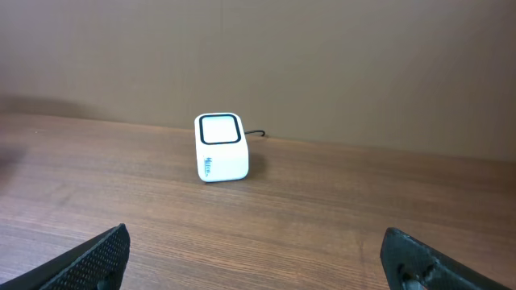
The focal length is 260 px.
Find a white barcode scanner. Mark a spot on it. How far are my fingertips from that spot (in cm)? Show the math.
Where the fingertips would meet: pixel (254, 240), depth ≈ 9.5 cm
White barcode scanner: pixel (221, 144), depth ≈ 46.4 cm
Ahead = object depth - fingertip depth = 46.4 - 9.5 = 36.9 cm
Right of the fingertips ≈ -6.0 cm
Down from the fingertips ≈ -3.4 cm
Total distance = √(ahead² + right² + down²) = √(36.9² + (-6.0)² + (-3.4)²) = 37.5 cm
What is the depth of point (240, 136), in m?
0.491
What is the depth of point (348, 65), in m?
0.551
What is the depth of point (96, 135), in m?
0.643
